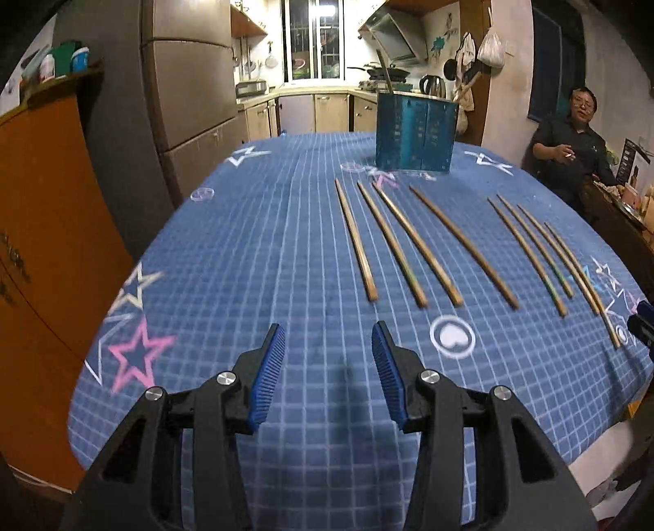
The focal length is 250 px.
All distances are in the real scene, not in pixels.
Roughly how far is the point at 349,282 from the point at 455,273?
0.100 m

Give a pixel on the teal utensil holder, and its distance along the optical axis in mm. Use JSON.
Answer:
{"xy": [415, 133], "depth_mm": 351}

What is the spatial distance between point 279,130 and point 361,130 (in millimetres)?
1114

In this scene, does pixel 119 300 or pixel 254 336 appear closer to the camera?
pixel 254 336

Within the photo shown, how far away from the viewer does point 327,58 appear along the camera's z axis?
7.914 ft

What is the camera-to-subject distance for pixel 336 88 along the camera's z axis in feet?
7.656

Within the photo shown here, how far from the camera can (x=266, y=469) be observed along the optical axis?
4.00 inches

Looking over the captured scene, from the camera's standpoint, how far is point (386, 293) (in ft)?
0.646

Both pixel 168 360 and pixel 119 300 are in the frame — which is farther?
pixel 119 300

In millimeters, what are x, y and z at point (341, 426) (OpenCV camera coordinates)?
(7, 88, 123)

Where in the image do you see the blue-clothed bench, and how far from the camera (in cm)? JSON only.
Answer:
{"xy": [245, 244], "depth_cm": 25.0}

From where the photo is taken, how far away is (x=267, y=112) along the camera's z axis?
1.710 meters

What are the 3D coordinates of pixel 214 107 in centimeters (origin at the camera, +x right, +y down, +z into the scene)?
(-41.9, -59.8, 70.4)

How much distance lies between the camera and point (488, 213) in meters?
0.300

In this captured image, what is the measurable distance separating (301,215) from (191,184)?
579mm

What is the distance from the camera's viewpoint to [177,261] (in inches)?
9.26

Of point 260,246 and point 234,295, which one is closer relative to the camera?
point 234,295

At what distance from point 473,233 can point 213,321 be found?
286 millimetres

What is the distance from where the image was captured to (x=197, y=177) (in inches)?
27.07
